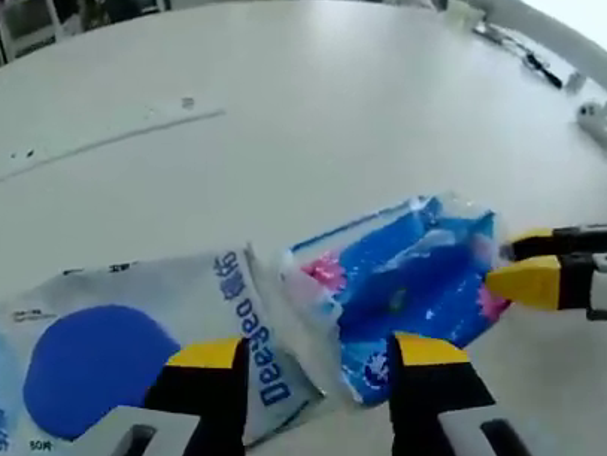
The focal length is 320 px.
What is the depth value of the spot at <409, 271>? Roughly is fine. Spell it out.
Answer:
one hundred sixty-five millimetres
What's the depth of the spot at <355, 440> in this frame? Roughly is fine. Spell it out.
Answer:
one hundred thirty-three millimetres
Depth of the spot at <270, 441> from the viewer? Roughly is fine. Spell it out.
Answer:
one hundred thirty millimetres
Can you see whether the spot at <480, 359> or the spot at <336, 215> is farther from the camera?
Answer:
the spot at <336, 215>
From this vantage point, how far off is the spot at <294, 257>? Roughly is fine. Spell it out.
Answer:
two hundred millimetres
